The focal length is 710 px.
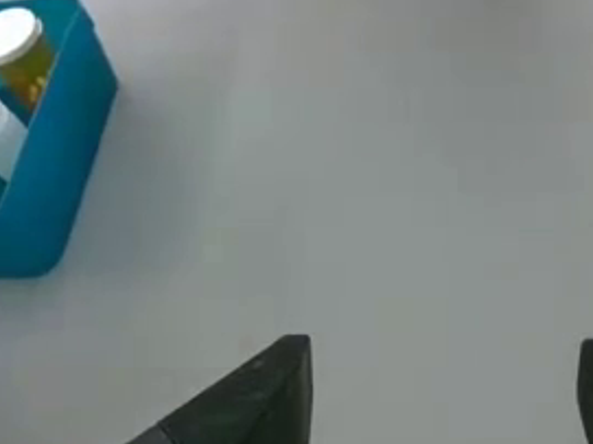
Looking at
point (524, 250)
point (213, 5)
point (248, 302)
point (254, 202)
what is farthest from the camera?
point (213, 5)

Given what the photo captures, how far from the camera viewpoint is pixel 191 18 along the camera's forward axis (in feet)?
1.774

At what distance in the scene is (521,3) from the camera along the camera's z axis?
0.456 m

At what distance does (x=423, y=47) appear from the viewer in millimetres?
460

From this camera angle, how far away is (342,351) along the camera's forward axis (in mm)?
364

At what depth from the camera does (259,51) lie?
19.75 inches

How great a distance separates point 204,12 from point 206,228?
19.2 cm

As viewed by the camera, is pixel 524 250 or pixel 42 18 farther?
pixel 42 18

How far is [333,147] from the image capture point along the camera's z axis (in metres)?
0.437

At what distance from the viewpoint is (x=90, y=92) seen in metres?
0.489

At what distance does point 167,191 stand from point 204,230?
0.144ft

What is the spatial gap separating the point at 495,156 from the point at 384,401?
0.510ft

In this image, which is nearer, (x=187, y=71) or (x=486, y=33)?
(x=486, y=33)

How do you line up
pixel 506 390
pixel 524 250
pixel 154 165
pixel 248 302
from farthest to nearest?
1. pixel 154 165
2. pixel 248 302
3. pixel 524 250
4. pixel 506 390

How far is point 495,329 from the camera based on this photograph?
0.345 m

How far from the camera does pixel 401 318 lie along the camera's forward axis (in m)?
0.364

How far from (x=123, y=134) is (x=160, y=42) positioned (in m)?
0.084

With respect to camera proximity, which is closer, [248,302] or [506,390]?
[506,390]

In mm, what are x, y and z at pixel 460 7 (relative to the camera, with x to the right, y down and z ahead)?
(111, -144, 470)

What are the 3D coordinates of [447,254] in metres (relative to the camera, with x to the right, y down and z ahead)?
(0.082, 0.018, 0.375)

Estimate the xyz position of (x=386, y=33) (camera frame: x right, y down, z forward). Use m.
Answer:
(0.061, -0.126, 0.476)

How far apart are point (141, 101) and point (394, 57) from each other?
0.178 metres

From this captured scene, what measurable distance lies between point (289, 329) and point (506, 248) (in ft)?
0.404
